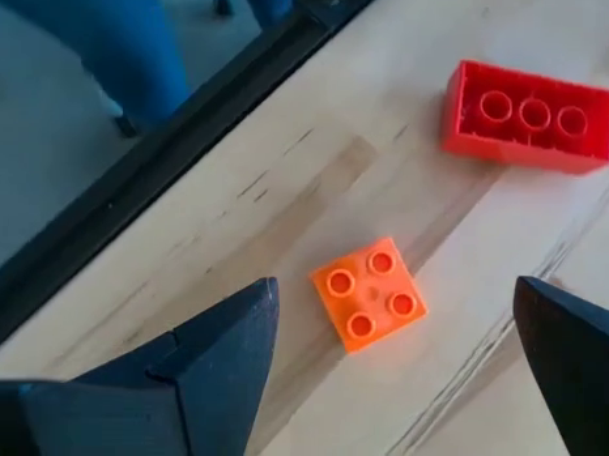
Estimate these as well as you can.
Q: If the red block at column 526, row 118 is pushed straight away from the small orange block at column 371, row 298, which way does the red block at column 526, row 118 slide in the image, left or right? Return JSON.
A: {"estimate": "right"}
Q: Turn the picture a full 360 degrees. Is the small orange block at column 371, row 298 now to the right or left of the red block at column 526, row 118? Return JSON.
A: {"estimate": "left"}
